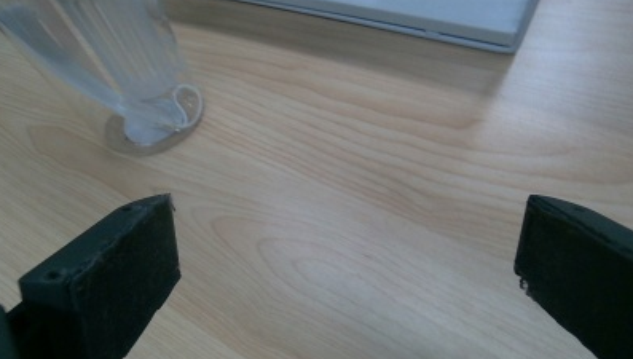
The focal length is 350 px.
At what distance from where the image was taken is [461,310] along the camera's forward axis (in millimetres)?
145

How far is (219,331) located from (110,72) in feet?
0.49

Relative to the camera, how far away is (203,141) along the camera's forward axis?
8.71 inches

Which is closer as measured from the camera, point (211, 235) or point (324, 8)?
point (211, 235)

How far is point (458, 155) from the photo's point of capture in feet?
0.63

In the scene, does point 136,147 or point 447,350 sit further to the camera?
point 136,147

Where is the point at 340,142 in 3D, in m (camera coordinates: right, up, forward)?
(0.014, 0.022, 0.207)

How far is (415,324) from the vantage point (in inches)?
5.67

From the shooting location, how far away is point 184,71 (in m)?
0.22

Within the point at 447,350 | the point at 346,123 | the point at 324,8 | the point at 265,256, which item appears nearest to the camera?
the point at 447,350

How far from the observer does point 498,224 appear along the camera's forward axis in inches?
6.51

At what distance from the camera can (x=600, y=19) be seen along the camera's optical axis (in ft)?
0.81

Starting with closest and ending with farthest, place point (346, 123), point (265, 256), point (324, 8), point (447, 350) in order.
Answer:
point (447, 350) → point (265, 256) → point (346, 123) → point (324, 8)

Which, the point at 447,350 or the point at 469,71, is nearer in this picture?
the point at 447,350

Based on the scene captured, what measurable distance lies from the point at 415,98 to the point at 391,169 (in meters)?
0.06

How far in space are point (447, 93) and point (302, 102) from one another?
94 mm

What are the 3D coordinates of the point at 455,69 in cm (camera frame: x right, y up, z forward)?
(9.4, 7.4, 23.4)

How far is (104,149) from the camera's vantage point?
228 millimetres

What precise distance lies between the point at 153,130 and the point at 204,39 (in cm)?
11.4

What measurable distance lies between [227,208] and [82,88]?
4.15 inches

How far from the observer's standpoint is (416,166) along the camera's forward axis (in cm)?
19.0

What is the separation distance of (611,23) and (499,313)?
0.770ft

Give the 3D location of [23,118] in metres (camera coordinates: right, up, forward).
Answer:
(-0.219, 0.045, 0.258)
